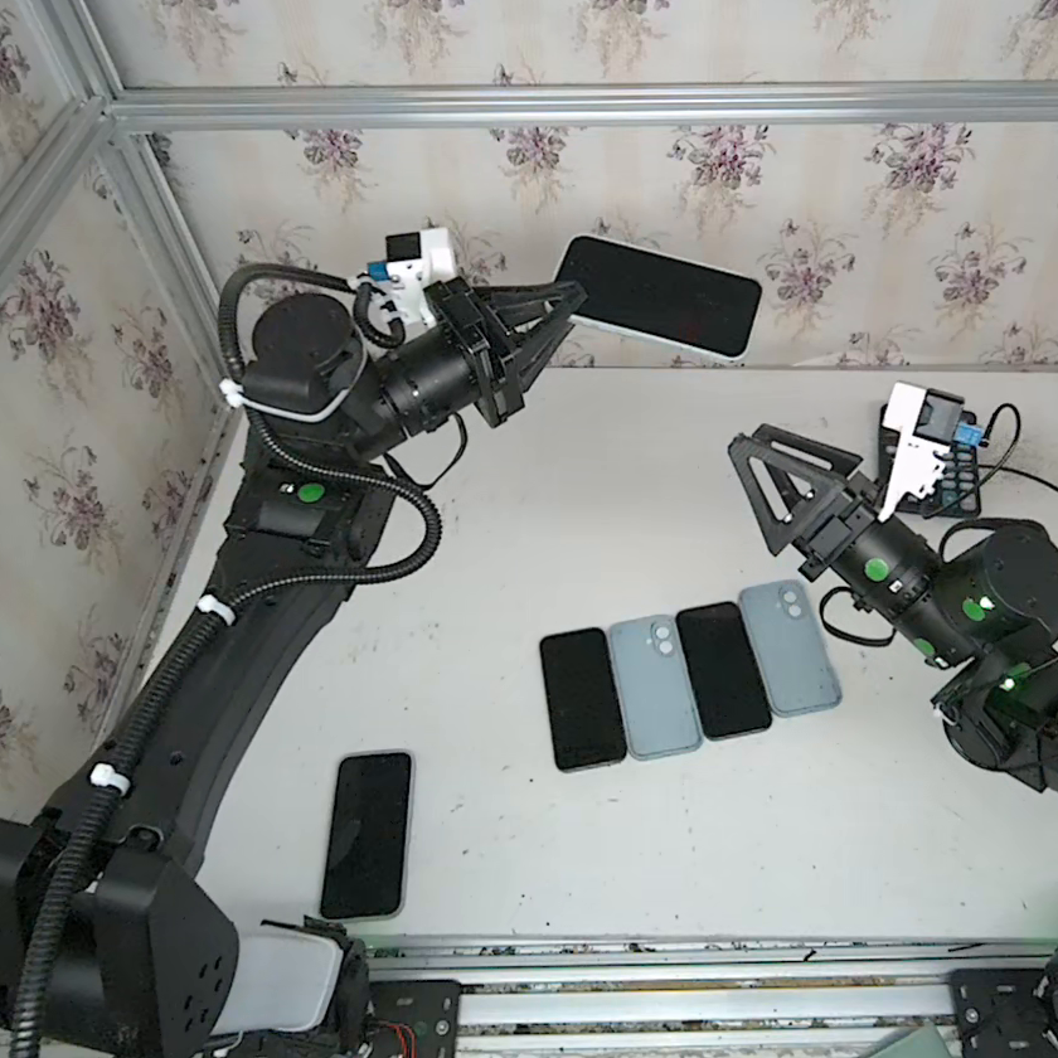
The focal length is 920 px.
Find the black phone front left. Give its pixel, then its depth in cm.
(364, 875), 80.7 cm
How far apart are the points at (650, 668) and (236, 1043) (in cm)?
46.8
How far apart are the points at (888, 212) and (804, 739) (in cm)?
63.8
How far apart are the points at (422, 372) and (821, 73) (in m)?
0.65
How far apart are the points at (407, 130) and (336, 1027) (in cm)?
88.6
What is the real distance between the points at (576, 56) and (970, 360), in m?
0.68
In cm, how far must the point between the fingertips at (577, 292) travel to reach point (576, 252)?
3.9
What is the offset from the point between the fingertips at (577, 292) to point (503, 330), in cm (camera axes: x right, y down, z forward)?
-4.6, 3.3, -4.2
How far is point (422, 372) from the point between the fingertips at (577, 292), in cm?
12.9
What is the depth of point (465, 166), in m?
1.08
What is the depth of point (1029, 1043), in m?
0.73
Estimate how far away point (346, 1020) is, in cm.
65.1
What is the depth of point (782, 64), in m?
1.00
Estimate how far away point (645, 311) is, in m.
0.65
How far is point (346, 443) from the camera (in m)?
0.55
